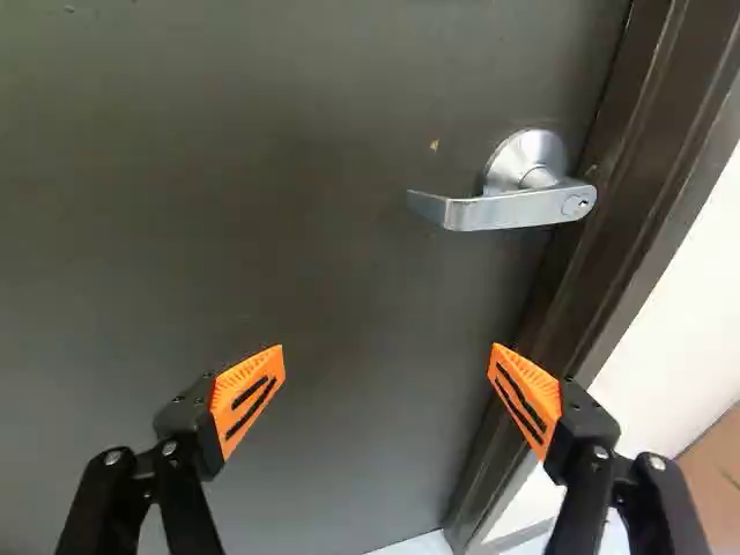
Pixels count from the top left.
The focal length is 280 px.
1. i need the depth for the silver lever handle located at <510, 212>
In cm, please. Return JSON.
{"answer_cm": 19.3}
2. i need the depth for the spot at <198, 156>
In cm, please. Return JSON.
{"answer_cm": 18.8}
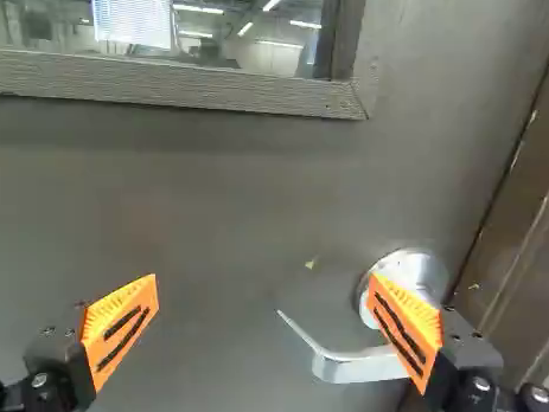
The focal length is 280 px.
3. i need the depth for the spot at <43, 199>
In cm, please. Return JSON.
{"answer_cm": 16.3}
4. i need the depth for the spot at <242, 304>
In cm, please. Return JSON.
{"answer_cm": 22.4}
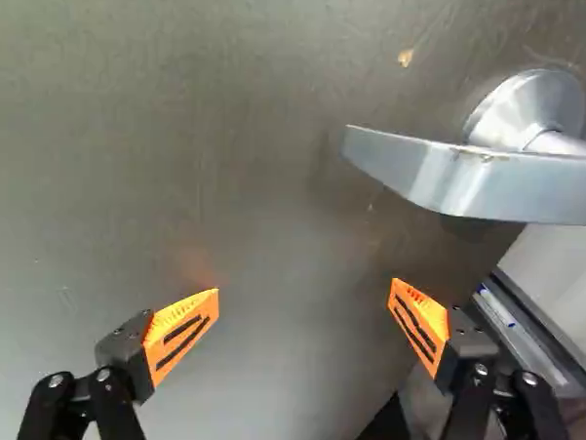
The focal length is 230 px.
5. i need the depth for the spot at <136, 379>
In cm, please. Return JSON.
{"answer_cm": 10.2}
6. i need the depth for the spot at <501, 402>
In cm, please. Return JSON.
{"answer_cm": 9.4}
